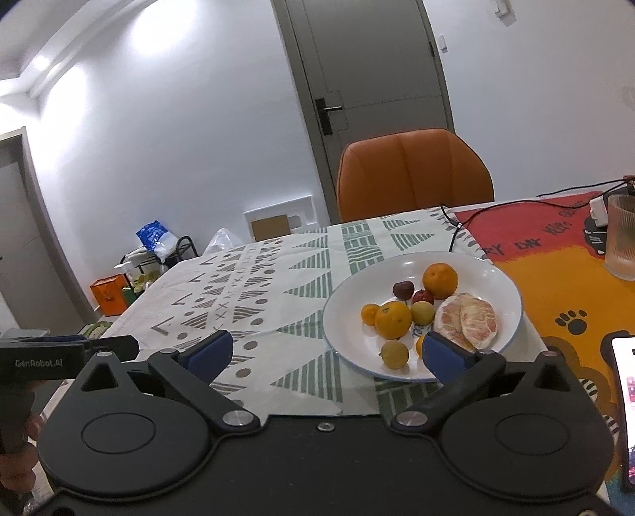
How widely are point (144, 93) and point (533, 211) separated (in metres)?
2.254

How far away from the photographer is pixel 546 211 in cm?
48.3

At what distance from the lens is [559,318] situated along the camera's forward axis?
0.823 feet

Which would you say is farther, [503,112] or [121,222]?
[121,222]

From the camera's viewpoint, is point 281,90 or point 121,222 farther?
point 121,222

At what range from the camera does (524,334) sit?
23.8 centimetres

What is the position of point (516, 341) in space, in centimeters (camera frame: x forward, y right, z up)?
(23.9, 18.5, -7.7)

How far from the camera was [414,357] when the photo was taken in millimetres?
262

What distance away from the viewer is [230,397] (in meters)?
0.274

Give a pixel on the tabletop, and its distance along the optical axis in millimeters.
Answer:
(278,286), 460 millimeters

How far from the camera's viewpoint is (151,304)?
0.520 m

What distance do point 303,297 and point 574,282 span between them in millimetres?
385

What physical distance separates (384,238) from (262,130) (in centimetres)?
146.2

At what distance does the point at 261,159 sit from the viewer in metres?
1.744

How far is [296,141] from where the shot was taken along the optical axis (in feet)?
5.538

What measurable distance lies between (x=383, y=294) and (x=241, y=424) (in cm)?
31.7

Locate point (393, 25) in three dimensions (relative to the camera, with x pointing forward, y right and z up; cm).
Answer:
(132.1, 40.5, 142.1)

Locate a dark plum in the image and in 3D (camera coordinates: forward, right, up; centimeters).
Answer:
(403,289), at (34.1, 9.1, -3.2)

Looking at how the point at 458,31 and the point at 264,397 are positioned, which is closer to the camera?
the point at 264,397
